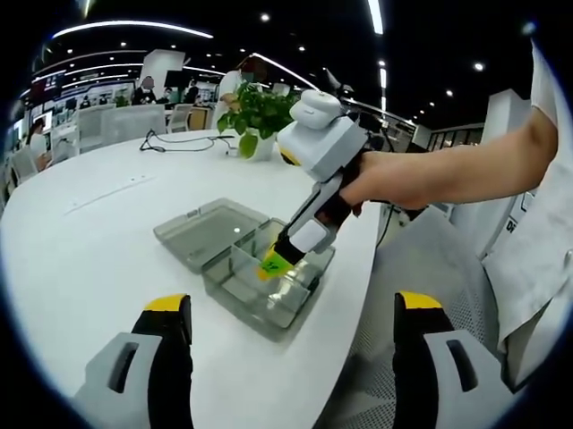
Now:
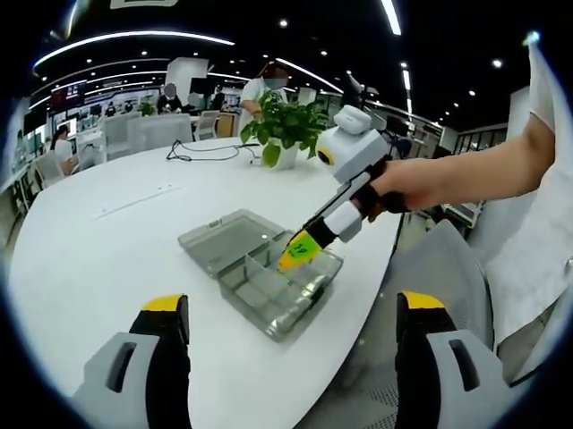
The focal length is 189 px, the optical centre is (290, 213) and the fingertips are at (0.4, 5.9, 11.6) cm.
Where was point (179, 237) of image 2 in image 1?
[155, 228]
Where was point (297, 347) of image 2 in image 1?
[296, 345]
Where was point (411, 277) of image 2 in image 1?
[401, 266]
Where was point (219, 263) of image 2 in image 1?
[202, 255]
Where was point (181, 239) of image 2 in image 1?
[157, 231]
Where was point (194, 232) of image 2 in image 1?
[171, 223]
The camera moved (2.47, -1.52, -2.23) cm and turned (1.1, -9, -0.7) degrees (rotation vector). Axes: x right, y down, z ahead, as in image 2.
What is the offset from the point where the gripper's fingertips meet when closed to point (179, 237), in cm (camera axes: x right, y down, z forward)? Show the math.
Same point in image 1: (155, 228)
Lens distortion: too large to triangulate
Depth: about 28.0 cm
Right of the camera: about -18.9 cm
Down from the camera: about 4.1 cm
Offset = (right, down, depth) - fingertips = (-18.9, 4.1, 28.0) - (0.4, 5.9, 11.6) = (-19.3, -1.8, 16.4) cm
Between the fingers? no
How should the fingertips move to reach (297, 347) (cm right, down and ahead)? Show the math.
Same point in image 1: (296, 345)
Lens distortion: significant, but it mostly cancels in the depth
Without the rotation = (296, 345) rotated by (-1.1, 9, 0.7) degrees = (325, 353)
Shift in x = 325 - 297 = 28 px
Pixels from centre = 325 - 290 = 35 px
Depth = (focal length * move right - pixels from centre * move ahead) / shift = (189 * 2.47 - 35 * (-2.23)) / 28 = (466.83 - (-78.05)) / 28 = 544.88 / 28 = 19.5 cm
Right of the camera: about 0.9 cm
Down from the camera: about 17.0 cm
Offset = (right, down, depth) - fingertips = (0.9, 17.0, 19.5) - (0.4, 5.9, 11.6) = (0.5, 11.1, 7.9) cm
Between the fingers? no
